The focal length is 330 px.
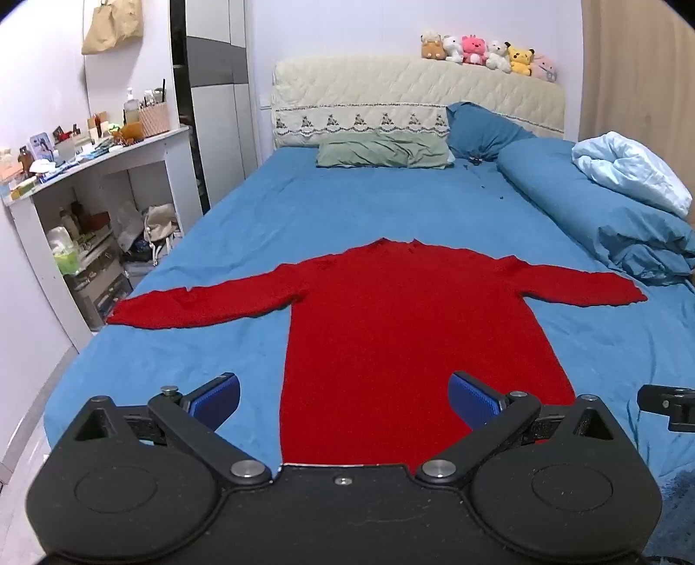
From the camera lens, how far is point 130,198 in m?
1.17

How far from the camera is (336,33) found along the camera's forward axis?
1.47m

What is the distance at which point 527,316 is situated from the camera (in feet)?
1.68

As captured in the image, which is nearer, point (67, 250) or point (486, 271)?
point (486, 271)

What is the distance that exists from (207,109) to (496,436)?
1.66m

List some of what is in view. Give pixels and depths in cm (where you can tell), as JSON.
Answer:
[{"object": "bed", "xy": [391, 208], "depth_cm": 99.1}, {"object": "blue pillow", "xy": [482, 126], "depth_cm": 145.5}, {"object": "pale blue blanket", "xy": [630, 167]}, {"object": "headboard", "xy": [412, 91], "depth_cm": 155.0}, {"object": "rolled duvet", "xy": [608, 217], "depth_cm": 63.2}, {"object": "green pillow", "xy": [384, 151], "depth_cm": 140.5}]

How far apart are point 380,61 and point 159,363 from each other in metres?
1.89

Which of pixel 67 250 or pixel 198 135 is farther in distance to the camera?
pixel 198 135

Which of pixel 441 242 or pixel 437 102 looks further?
pixel 437 102

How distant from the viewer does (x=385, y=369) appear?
42.5cm

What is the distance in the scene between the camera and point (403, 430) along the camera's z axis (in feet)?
1.14

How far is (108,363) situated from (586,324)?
0.88 metres

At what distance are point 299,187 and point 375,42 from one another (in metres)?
1.23

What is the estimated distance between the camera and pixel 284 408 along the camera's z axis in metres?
0.37

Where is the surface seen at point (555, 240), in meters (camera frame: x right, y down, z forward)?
(0.624, -0.185, 0.789)

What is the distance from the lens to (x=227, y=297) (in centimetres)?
57.3

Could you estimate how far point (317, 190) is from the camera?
1142 mm

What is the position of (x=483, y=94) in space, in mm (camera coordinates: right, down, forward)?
(825, -1226, 1479)
